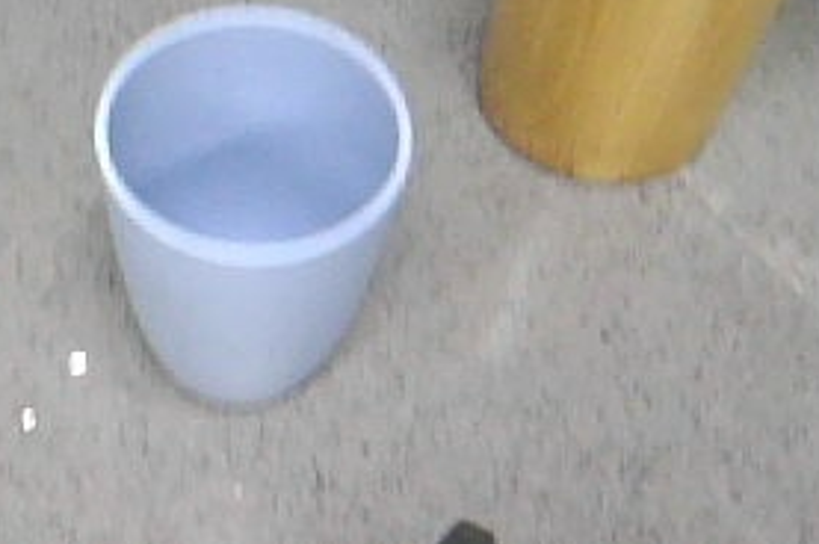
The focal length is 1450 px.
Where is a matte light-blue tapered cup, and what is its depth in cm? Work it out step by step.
Location: (252, 143)
Opposite edges: (226, 6), (303, 380)
Size in the image = sqrt((303 - 226)^2 + (380 - 6)^2) = 382 px
Actual size: about 10.7 cm
Depth = focal length * actual size / size in the image = 1450 * 10.7 / 382 = 40.6 cm
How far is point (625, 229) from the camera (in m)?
0.472
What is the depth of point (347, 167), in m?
0.392
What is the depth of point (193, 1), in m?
0.519
